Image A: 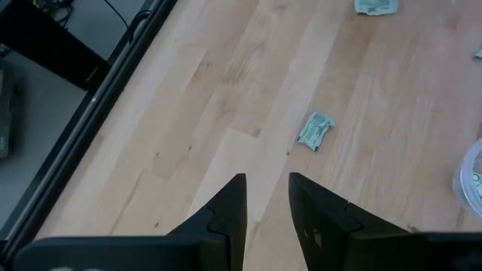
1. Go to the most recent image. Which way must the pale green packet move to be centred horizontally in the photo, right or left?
Left.
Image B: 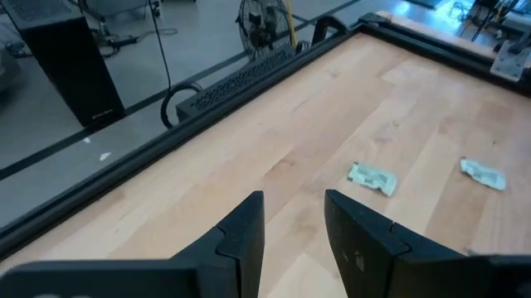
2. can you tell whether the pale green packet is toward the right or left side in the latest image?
Right.
